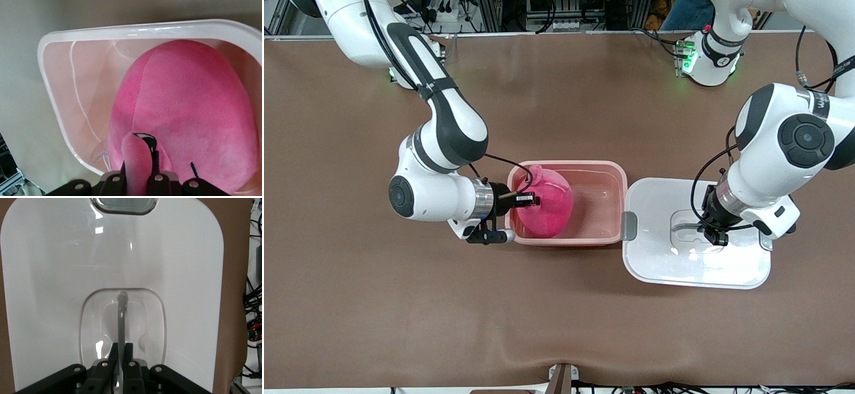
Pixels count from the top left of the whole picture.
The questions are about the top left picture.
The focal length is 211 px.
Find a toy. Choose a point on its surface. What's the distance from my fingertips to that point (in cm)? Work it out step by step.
Where the fingertips would meet: at (142, 161), depth: about 16.4 cm
Toy: at (135, 157), depth: about 12.5 cm
Forward = object depth - fingertip depth = 12.5 - 16.4 = -3.9 cm
Right of the fingertips: about -0.2 cm
Down from the fingertips: about -1.6 cm
Straight-line distance = sqrt(forward^2 + right^2 + down^2) = sqrt((-3.9)^2 + (-0.2)^2 + (-1.6)^2) = 4.2 cm
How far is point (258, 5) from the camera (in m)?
0.255
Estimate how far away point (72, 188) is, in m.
0.107
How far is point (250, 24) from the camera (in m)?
0.267
